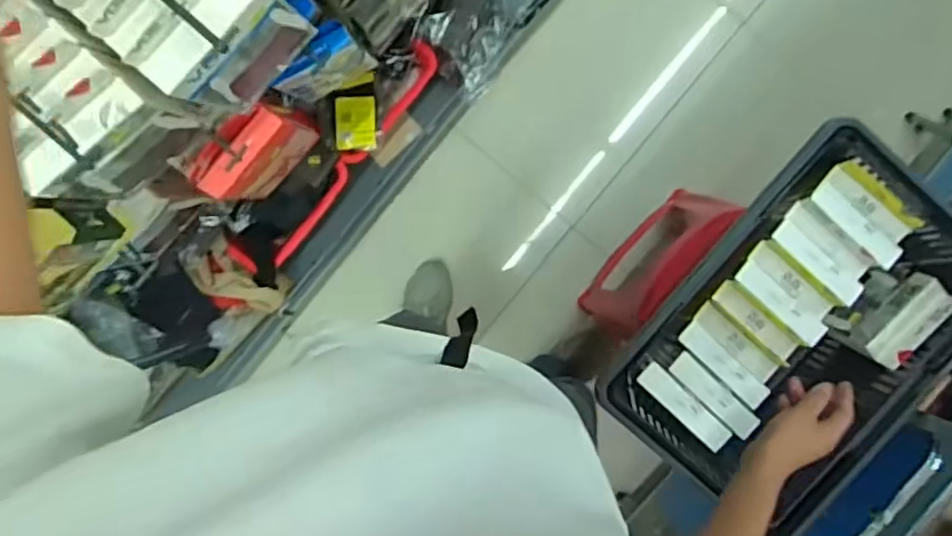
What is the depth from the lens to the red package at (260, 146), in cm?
93.2
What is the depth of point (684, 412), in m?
0.842
